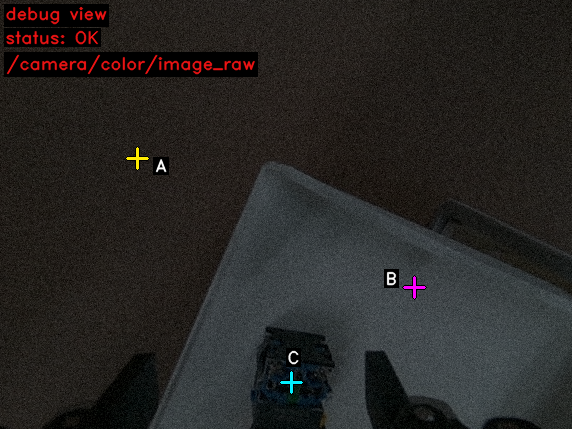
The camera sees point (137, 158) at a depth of 329 mm.
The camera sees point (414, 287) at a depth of 216 mm.
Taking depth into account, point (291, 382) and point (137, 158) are 219 mm apart.
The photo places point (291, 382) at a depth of 195 mm.
